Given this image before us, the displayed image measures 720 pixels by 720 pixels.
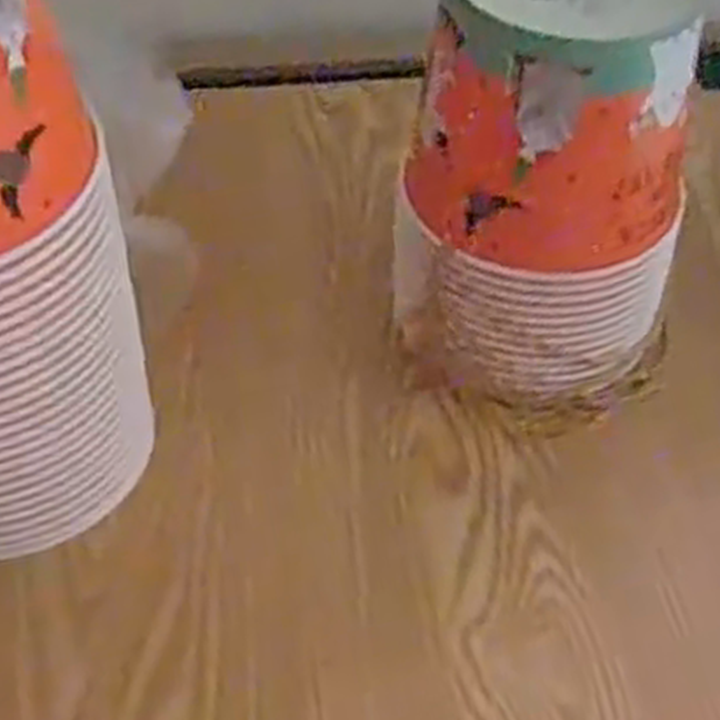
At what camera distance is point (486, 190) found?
23.33 inches

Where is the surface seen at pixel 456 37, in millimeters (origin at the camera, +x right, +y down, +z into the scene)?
(47, -158, 565)

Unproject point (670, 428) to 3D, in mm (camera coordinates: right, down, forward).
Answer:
(179, 39, 657)

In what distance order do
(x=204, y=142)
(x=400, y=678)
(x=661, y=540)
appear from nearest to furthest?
1. (x=400, y=678)
2. (x=661, y=540)
3. (x=204, y=142)

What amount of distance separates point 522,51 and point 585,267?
128 mm

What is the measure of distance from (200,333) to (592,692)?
1.014 feet

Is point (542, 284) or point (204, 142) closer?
point (542, 284)

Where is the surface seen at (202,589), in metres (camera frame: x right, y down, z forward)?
(-0.080, 0.116, 0.592)

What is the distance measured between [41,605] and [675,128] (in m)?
0.397

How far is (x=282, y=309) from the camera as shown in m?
0.713

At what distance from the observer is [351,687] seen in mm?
551

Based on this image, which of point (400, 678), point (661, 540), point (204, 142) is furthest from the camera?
point (204, 142)

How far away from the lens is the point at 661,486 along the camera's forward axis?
63.3 cm

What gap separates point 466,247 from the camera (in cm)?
61.6

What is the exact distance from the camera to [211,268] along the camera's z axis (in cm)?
73.0

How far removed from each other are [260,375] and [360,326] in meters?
0.069

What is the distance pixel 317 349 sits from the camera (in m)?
0.693

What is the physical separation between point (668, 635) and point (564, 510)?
0.087 metres

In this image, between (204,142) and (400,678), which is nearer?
(400,678)

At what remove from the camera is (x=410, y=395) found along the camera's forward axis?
0.669 metres

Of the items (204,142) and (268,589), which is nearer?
(268,589)

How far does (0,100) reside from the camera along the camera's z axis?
44.4 cm

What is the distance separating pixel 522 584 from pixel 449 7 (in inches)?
11.47
